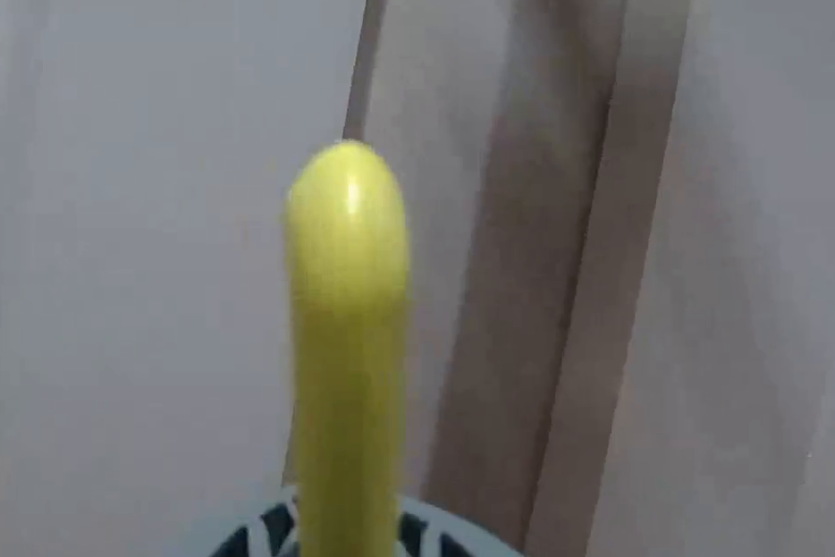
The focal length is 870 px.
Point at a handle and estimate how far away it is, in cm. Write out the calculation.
Location: (341, 216)
Endpoints: (293, 428), (402, 424)
Size in the image = sqrt((402 - 293)**2 + (428 - 424)**2) = 109 px
True size ~ 1.0 cm
Distance from the camera = focal length * true size / size in the image = 870 * 1.0 / 109 = 8.0 cm
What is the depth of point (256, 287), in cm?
137.4
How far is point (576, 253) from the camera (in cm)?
200.3
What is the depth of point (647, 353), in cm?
189.0
